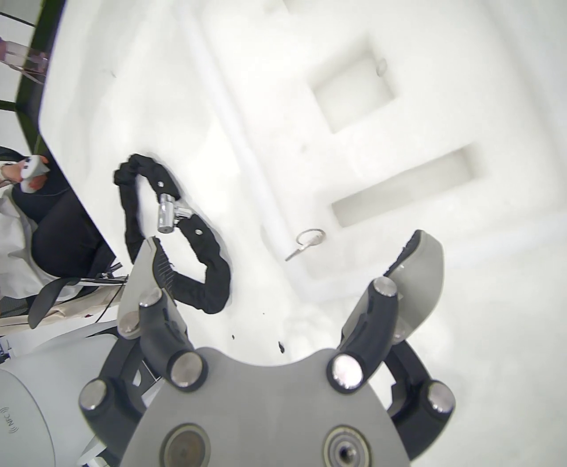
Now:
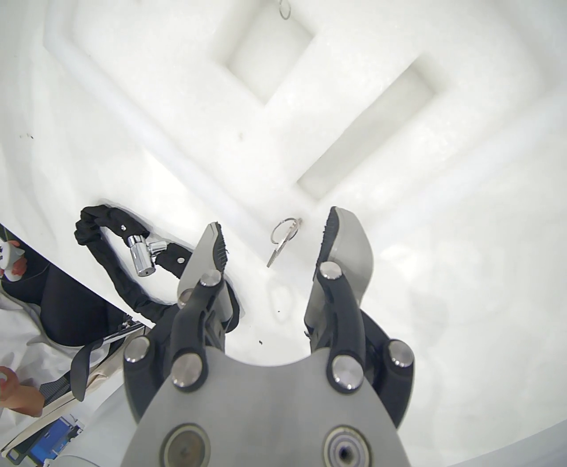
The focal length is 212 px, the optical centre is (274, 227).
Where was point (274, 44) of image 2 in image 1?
[361, 91]
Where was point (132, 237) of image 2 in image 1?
[165, 195]
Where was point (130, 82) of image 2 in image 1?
[232, 72]
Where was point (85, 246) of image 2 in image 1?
[117, 187]
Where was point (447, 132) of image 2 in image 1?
[472, 210]
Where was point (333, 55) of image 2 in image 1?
[404, 118]
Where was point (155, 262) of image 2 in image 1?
[176, 224]
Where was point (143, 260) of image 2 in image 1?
[167, 218]
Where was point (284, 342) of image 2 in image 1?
[254, 345]
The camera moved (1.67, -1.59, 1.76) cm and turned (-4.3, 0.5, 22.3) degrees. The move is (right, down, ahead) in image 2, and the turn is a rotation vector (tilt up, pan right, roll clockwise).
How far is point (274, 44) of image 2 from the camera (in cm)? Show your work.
Match in image 1: (361, 91)
Lens distortion: too large to triangulate
Estimated depth ≈ 11.9 cm
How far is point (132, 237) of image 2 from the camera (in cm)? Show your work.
Match in image 1: (165, 195)
Lens distortion: small
With the camera's turn undone = (165, 195) rotated by (4.3, -0.5, -22.3) degrees = (155, 224)
Shift in x = 155 - 132 = 23 px
Pixels from centre = 155 - 274 = -119 px
Depth = (focal length · move right - pixels from centre · move ahead) / shift = (212 · 1.67 - (-119) · 1.76) / 23 = (354.04 - (-209.44)) / 23 = 563.48 / 23 = 24.5 cm
